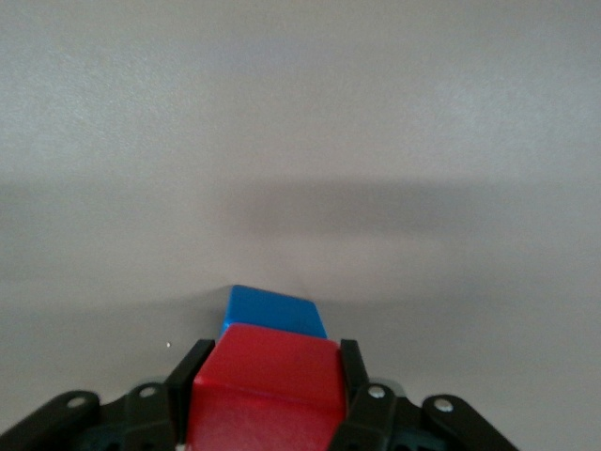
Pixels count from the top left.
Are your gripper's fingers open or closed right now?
Partly open, around a red block
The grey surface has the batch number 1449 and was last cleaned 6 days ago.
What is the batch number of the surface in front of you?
1449
Could you estimate how far the bright-blue cube at (277, 311) is from the camera? I need it in cm.
Estimated at 19.0 cm.
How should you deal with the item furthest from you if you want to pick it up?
Move the red block out of the way first, then grip the blue one gently by opposite sides.
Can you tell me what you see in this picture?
A red block sits between two black gripper fingers, with a blue block just behind it on a plain grey surface.
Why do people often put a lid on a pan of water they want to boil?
The lid keeps the heat in, so the water boils sooner.
